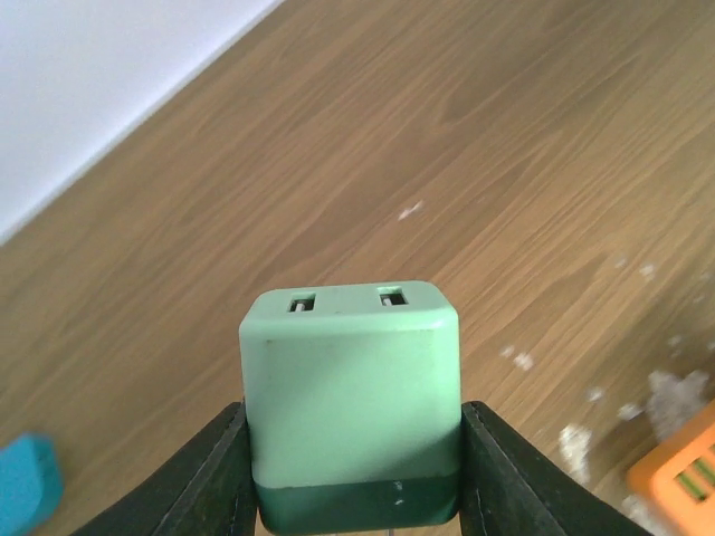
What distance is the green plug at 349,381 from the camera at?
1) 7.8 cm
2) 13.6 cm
1) 7.8 cm
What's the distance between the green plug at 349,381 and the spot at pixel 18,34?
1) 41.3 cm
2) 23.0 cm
1) 41.3 cm
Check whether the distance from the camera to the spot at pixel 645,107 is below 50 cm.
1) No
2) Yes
2) Yes
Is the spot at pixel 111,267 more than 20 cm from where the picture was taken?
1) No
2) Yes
2) Yes
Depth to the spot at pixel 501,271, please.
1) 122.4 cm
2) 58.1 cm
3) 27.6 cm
3) 27.6 cm
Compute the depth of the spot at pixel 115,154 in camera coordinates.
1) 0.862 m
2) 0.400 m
2) 0.400 m
